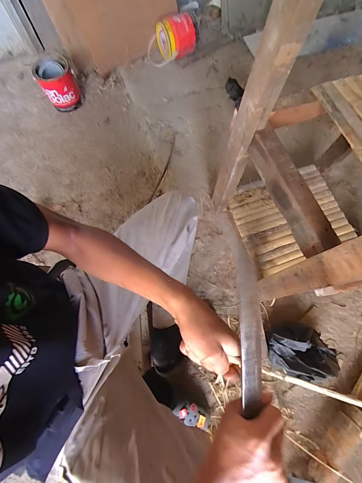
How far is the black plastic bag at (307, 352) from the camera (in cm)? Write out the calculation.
Edges: (266, 341), (339, 365)
True size ≈ 23.0 cm
Size in pixels = sqrt((339 - 266)^2 + (365 - 341)^2) = 77 px
Focal length ≈ 230 px
Depth = focal length * true size / size in pixels = 230 * 23.0 / 77 = 68.7 cm
